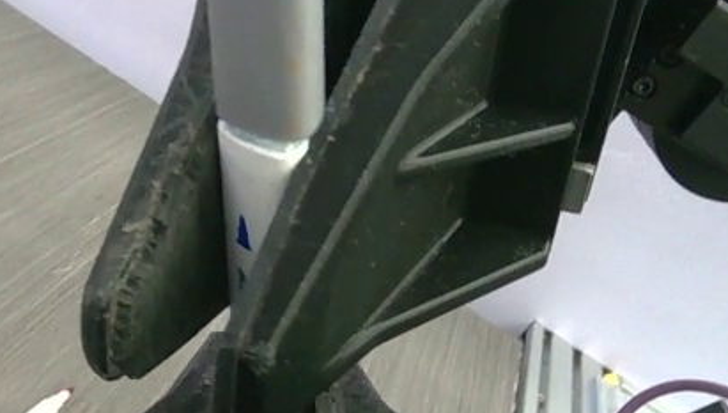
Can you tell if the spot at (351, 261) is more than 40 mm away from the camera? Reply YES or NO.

YES

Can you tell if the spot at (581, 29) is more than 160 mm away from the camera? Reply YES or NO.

NO

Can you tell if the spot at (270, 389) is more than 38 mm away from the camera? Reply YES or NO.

YES

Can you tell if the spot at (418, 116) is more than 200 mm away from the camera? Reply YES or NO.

NO

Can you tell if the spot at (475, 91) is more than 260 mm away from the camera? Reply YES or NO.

NO

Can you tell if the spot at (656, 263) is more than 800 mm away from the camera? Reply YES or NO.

NO

